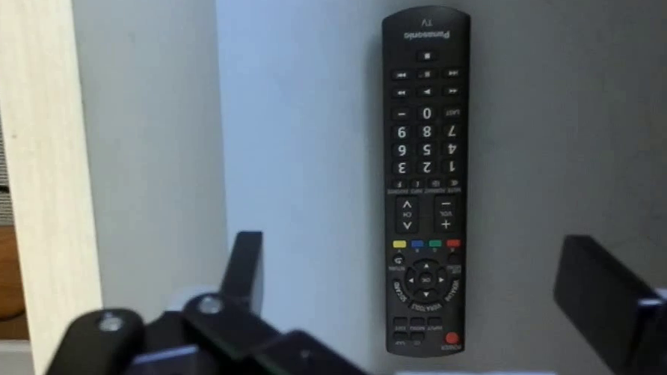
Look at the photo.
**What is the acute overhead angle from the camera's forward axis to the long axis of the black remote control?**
7°

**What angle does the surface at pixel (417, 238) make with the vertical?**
90°

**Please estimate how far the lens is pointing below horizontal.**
78°

